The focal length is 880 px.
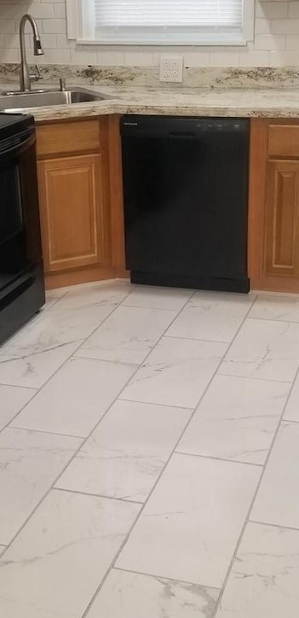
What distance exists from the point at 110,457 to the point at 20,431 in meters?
0.37

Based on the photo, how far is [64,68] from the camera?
472cm

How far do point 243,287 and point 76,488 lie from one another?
180 cm

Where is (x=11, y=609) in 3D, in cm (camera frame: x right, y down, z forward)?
(-34, 73, 217)

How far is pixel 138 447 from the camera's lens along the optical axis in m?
2.91

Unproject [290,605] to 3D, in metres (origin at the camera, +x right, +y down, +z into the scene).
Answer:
(0.34, 0.72, 2.17)

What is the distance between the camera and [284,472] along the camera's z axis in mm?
2744

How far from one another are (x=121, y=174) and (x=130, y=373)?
1.18m

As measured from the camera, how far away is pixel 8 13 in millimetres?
4717

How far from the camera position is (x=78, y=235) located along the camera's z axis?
4288 millimetres

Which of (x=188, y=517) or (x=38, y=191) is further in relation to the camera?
(x=38, y=191)

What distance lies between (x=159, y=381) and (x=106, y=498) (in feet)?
2.65

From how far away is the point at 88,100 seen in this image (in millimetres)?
4488

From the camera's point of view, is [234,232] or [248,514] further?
[234,232]

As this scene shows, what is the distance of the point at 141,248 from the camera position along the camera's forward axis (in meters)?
4.30

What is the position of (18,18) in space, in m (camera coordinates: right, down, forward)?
(-0.70, -1.56, 4.70)

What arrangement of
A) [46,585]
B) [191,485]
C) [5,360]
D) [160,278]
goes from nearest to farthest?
[46,585] → [191,485] → [5,360] → [160,278]

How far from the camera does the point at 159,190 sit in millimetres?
4159

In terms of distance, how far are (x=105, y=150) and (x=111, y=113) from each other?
0.65ft

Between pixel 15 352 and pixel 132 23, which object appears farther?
pixel 132 23

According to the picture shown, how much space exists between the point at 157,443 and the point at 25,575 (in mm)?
772

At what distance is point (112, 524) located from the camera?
2502mm

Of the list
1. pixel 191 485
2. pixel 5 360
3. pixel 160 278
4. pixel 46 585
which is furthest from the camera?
pixel 160 278
